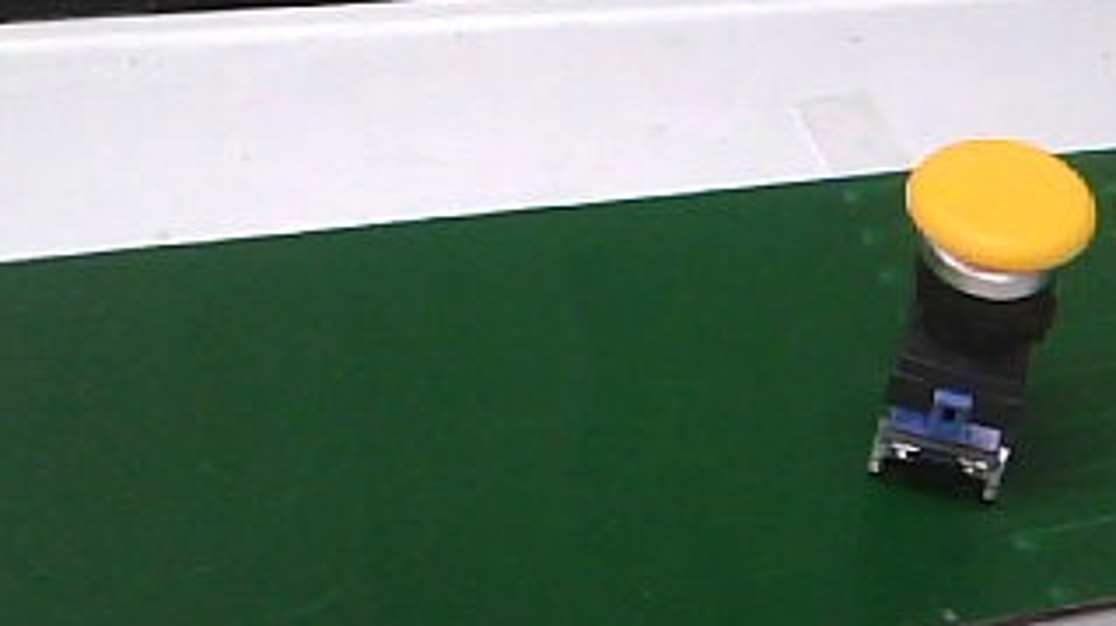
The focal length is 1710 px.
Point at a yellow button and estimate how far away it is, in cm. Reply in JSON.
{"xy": [991, 204], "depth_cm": 34.1}
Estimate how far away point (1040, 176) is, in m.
0.35
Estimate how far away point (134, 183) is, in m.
0.53
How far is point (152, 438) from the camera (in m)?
0.37
